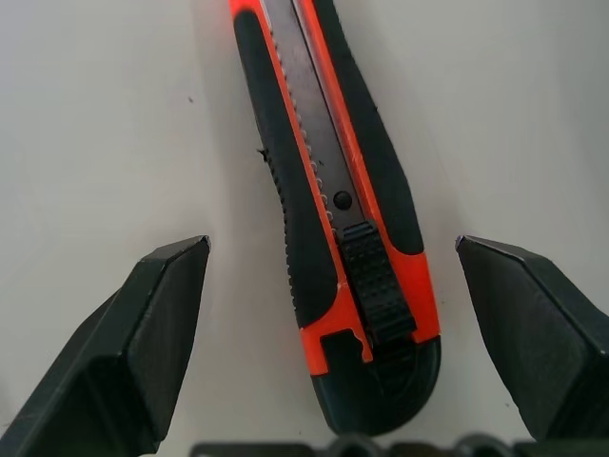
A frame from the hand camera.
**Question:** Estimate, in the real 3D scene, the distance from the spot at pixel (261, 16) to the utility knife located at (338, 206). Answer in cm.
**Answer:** 5.9 centimeters

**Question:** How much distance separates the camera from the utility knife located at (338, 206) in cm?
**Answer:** 10.2 centimeters

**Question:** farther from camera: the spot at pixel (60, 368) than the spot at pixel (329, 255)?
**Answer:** Nope

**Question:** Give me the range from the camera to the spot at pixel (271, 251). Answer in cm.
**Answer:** 11.3 centimeters

